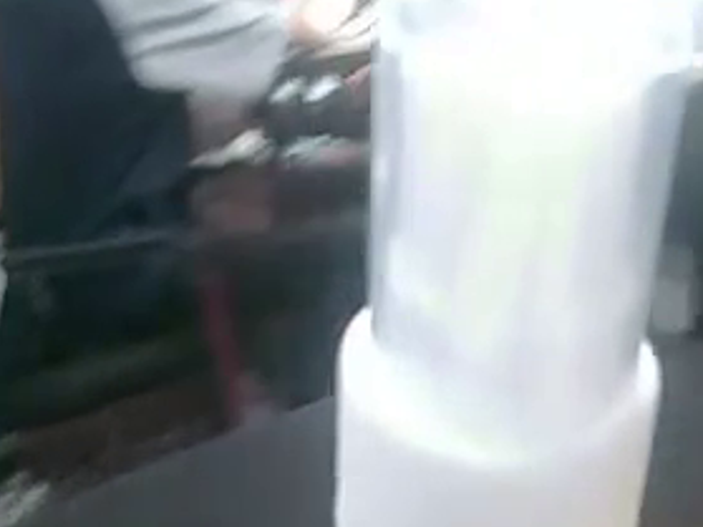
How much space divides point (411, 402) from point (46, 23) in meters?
1.63

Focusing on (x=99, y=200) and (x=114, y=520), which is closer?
(x=114, y=520)

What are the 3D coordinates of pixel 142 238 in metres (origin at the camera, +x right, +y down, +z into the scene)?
(-0.263, -0.029, 1.515)

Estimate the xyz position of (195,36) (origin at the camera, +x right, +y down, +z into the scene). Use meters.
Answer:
(-0.210, -0.308, 1.658)

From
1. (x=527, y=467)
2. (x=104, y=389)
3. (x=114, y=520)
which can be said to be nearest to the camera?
(x=527, y=467)

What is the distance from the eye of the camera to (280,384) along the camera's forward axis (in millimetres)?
1652

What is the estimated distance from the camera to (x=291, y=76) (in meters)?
1.73

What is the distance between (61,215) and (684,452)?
134.3 centimetres

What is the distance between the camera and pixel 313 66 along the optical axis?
1739 mm

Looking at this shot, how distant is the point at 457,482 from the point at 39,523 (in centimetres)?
33.2

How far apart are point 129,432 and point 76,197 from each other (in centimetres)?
33.2

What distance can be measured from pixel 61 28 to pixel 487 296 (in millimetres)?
1626

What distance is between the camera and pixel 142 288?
154.4 centimetres

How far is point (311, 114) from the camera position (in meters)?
1.83

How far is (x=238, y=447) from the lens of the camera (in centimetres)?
42.7

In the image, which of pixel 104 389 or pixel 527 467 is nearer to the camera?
pixel 527 467

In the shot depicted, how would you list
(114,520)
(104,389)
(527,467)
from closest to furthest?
(527,467)
(114,520)
(104,389)

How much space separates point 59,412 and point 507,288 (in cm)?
150.1

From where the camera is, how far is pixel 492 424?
0.09m

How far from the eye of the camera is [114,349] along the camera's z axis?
1.56m

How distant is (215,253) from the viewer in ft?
5.01

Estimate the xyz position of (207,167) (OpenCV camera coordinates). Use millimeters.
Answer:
(-208, -138, 1748)
